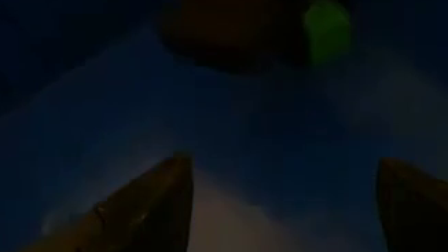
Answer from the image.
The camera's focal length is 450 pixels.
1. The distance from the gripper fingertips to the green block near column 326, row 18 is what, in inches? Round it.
8
